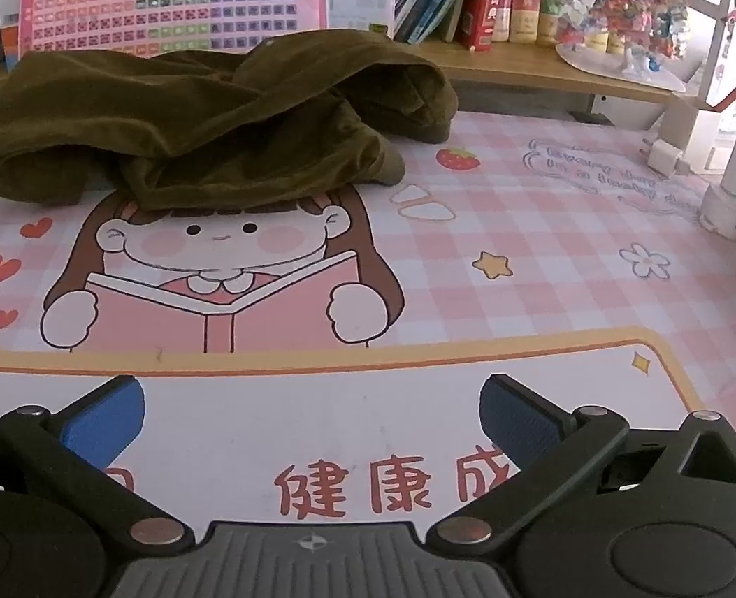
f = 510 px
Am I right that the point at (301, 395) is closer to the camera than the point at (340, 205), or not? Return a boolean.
True
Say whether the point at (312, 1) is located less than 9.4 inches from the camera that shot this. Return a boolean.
False
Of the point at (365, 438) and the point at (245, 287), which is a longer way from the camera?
The point at (245, 287).
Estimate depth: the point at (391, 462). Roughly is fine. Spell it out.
Eight inches.
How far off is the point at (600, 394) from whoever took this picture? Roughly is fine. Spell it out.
Ten inches.
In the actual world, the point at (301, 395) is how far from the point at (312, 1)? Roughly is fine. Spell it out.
Fifteen inches.
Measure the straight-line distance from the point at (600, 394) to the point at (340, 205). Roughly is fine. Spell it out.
Eight inches.
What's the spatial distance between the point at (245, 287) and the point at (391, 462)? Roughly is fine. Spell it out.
Five inches.
